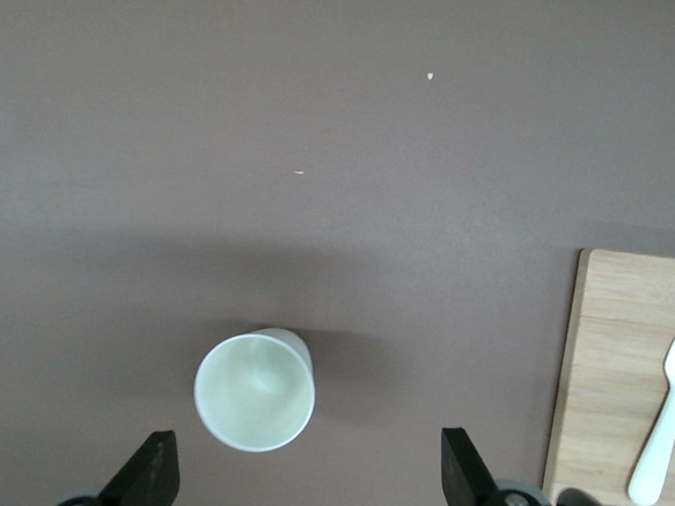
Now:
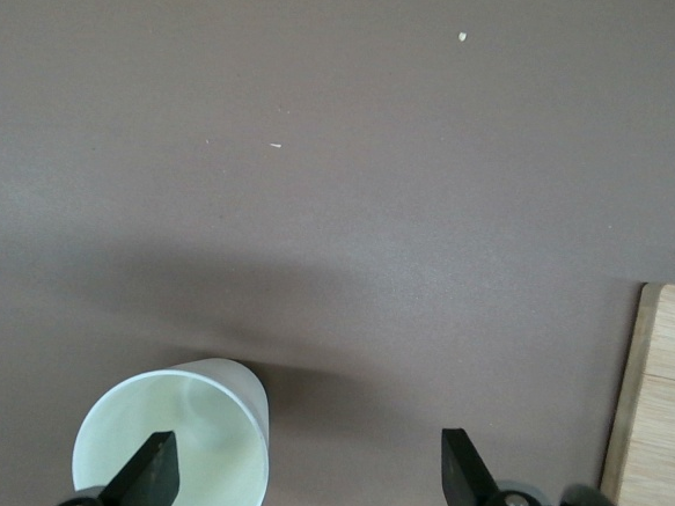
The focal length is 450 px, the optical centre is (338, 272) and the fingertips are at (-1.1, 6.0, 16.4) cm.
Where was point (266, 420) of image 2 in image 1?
[311, 367]
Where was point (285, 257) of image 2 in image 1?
[313, 251]
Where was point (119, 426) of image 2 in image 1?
[216, 375]
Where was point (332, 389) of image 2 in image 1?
[356, 343]
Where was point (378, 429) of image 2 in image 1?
[390, 369]
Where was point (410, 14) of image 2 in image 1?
[389, 63]
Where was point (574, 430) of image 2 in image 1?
[534, 361]
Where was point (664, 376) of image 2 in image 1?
[595, 317]
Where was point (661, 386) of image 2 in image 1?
[594, 324]
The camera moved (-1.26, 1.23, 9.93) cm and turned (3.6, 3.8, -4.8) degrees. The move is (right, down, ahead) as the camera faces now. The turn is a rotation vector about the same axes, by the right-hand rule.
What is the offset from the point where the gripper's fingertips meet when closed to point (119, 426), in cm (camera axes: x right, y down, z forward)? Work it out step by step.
Same point in image 1: (216, 375)
Lens distortion: small
With the camera's turn undone = (216, 375) rotated by (-3.6, -3.8, 4.8) degrees = (171, 395)
Parallax in x = 171 - 119 = 52 px
Pixels from centre = 171 - 338 = -167 px
Depth = (focal length * move right - pixels from centre * move ahead) / parallax = (450 * (-1.26) - (-167) * 9.93) / 52 = (-567 - (-1658.31)) / 52 = 1091.31 / 52 = 21.0 cm
Right of the camera = (x - centre x) * depth / focal length = (119 - 338) * 21.0 / 450 = -10.2 cm
Down from the camera = (y - centre y) * depth / focal length = (426 - 272) * 21.0 / 450 = 7.2 cm
Offset = (right, down, depth) - fingertips = (-10.2, 7.2, 21.0) - (-1.1, 6.0, 16.4) = (-9.1, 1.2, 4.6) cm
Between the fingers? no
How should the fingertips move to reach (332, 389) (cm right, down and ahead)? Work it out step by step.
Same point in image 1: (356, 343)
Lens distortion: small
With the camera's turn undone = (356, 343) rotated by (-3.6, -3.8, 4.8) degrees = (319, 372)
Parallax in y = 372 - 389 = -17 px
Pixels from centre = 372 - 272 = 100 px
Depth = (focal length * move down - pixels from centre * move ahead) / parallax = (450 * 1.23 - 100 * 9.93) / (-17) = (553.5 - 993) / (-17) = -439.5 / (-17) = 25.9 cm
Right of the camera = (x - centre x) * depth / focal length = (332 - 338) * 25.9 / 450 = -0.3 cm
Down from the camera = (y - centre y) * depth / focal length = (389 - 272) * 25.9 / 450 = 6.7 cm
Offset = (right, down, depth) - fingertips = (-0.3, 6.7, 25.9) - (-1.1, 6.0, 16.4) = (0.8, 0.7, 9.5) cm
Between the fingers? no
